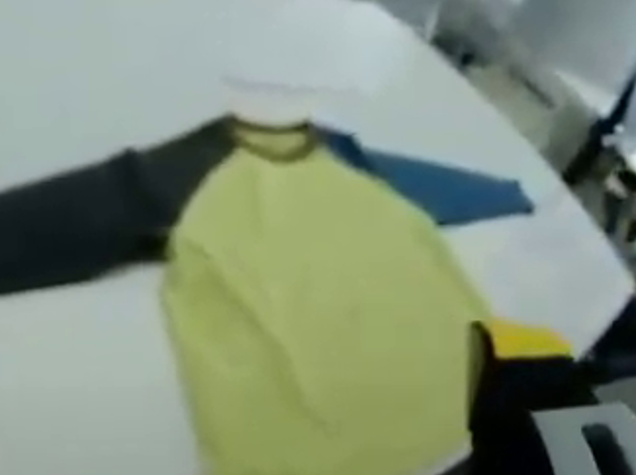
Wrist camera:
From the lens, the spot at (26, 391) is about 23 cm away.
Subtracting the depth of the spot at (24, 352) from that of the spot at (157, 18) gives 40 cm.
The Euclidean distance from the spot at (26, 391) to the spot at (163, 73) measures 47 cm.
